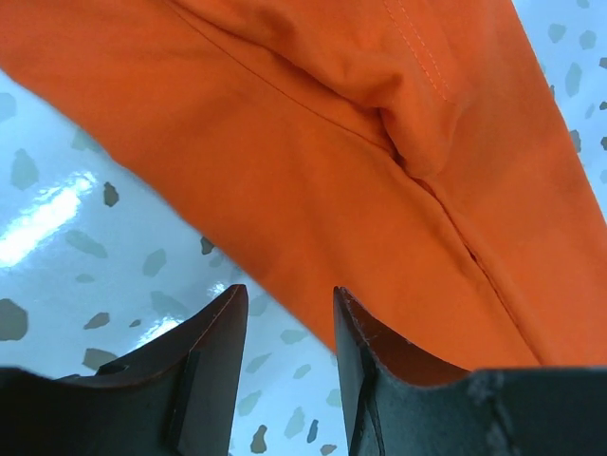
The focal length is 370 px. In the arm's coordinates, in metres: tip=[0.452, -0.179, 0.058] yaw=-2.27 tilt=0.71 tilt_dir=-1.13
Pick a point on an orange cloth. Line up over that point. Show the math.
Orange cloth: at (376, 147)
Spot straight below the gripper: (263, 262)
Error right in the image ≈ 0.062 m
Error up in the image ≈ 0.058 m
Image right, in the arm's axes = (cos(yaw), sin(yaw)) = (cos(-2.27), sin(-2.27)) = (-0.644, -0.765)
Image up, in the arm's axes = (-sin(yaw), cos(yaw)) = (0.765, -0.644)
Move = error right × image right + error up × image up = 0.062 × (-0.644, -0.765) + 0.058 × (0.765, -0.644) = (0.004, -0.085) m
New position = tip + move = (0.452, -0.179) + (0.004, -0.085) = (0.456, -0.264) m
Distance to move = √(0.004² + (-0.085)²) = 0.085 m
Lined up before moving (within 0.02 m)? 0.085 ≥ 0.02, so no
